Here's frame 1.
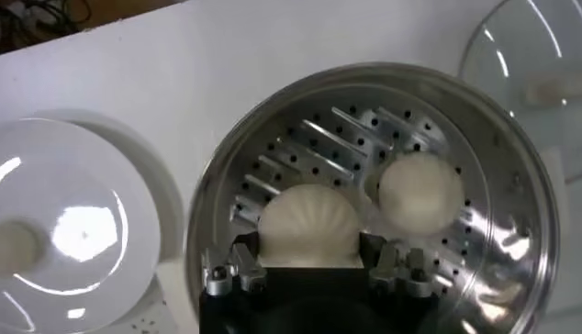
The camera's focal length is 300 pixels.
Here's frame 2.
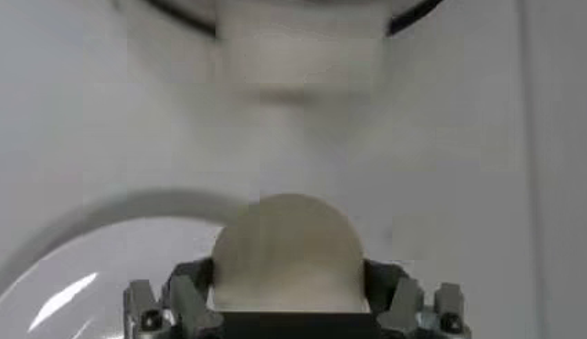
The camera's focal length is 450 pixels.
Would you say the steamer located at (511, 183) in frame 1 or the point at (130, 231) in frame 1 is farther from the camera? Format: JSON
{"answer": "point at (130, 231) in frame 1"}

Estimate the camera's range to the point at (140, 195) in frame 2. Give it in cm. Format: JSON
{"answer_cm": 38.4}

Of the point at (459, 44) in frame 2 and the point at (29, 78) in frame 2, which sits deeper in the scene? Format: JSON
{"answer": "point at (459, 44) in frame 2"}

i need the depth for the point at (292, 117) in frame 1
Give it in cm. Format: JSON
{"answer_cm": 29.1}

